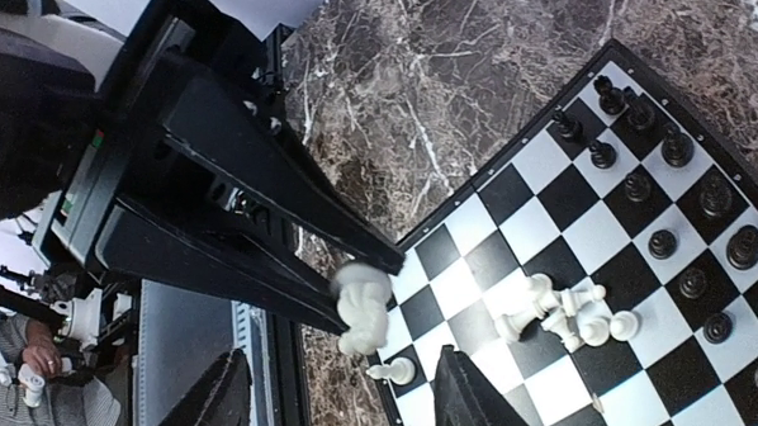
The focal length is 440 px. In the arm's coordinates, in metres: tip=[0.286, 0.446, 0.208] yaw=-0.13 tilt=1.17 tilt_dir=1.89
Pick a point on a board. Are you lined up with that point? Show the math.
Board: at (666, 392)
Where the gripper would land if lowered straight down: (572, 358)
Error right in the image ~ 0.050 m
Error up in the image ~ -0.029 m
Image right, in the arm's axes = (cos(yaw), sin(yaw)) = (cos(-0.13), sin(-0.13)) = (0.992, -0.130)
Image up, in the arm's axes = (-sin(yaw), cos(yaw)) = (0.130, 0.992)
Move = error right * image right + error up * image up = 0.050 * (0.992, -0.130) + (-0.029) * (0.130, 0.992) = (0.046, -0.035) m
Goal = tip + move = (0.286, 0.446) + (0.046, -0.035) = (0.332, 0.411) m
Length of the move = sqrt(0.046**2 + (-0.035)**2) = 0.058 m
Lined up (within 0.02 m)? 0.058 >= 0.02, so no
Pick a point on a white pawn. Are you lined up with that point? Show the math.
White pawn: at (401, 370)
Where the gripper would land if lowered straight down: (572, 358)
Error right in the image ~ -0.117 m
Error up in the image ~ 0.007 m, after correcting for the viewing angle (in raw pixels, the point is below the landing spot)
Image right, in the arm's axes = (cos(yaw), sin(yaw)) = (cos(-0.13), sin(-0.13)) = (0.992, -0.130)
Image up, in the arm's axes = (-sin(yaw), cos(yaw)) = (0.130, 0.992)
Move = error right * image right + error up * image up = -0.117 * (0.992, -0.130) + 0.007 * (0.130, 0.992) = (-0.115, 0.022) m
Goal = tip + move = (0.286, 0.446) + (-0.115, 0.022) = (0.171, 0.468) m
Length of the move = sqrt((-0.115)**2 + 0.022**2) = 0.117 m
Lined up (within 0.02 m)? 0.117 >= 0.02, so no
